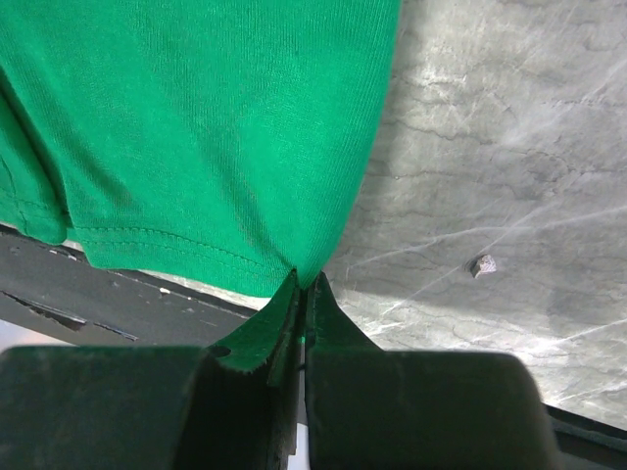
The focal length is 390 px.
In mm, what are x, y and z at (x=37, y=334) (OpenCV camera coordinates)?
(-215, 77, 288)

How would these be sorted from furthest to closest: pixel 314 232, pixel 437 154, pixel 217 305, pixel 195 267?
pixel 217 305 → pixel 195 267 → pixel 314 232 → pixel 437 154

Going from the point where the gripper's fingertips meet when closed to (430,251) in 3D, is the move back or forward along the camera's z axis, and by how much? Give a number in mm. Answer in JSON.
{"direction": "back", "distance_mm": 24}

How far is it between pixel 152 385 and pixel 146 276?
0.174 meters

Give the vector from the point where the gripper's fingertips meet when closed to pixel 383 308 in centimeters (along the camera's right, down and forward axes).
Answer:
(3.0, 1.2, 0.6)

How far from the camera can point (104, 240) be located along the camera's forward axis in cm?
15.6

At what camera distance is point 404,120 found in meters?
0.097

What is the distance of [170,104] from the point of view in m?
0.109

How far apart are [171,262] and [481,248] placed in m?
0.119

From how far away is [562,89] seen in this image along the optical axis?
3.21 inches

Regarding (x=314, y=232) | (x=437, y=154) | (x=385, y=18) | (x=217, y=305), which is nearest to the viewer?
(x=385, y=18)

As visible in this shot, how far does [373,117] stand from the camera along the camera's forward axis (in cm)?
9.3

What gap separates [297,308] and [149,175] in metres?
0.072

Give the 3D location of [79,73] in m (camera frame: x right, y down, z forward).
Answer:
(-0.071, -0.047, 0.111)

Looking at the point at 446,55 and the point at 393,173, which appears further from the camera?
the point at 393,173

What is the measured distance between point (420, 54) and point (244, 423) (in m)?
0.080

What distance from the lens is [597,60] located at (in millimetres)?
76

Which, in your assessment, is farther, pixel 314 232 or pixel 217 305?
pixel 217 305

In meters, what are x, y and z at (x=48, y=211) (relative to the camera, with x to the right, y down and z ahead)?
(-0.110, -0.009, 0.154)

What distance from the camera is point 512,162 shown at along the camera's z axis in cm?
9.6

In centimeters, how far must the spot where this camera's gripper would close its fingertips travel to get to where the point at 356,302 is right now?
2.3

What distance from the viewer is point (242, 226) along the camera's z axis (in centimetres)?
13.4

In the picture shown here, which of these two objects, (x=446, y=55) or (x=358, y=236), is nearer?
(x=446, y=55)

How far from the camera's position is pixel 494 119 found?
9.0cm

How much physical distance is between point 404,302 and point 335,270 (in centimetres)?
2.9

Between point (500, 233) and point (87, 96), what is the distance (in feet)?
0.429

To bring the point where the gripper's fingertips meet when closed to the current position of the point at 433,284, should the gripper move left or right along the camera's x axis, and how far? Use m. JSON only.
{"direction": "right", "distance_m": 0.045}
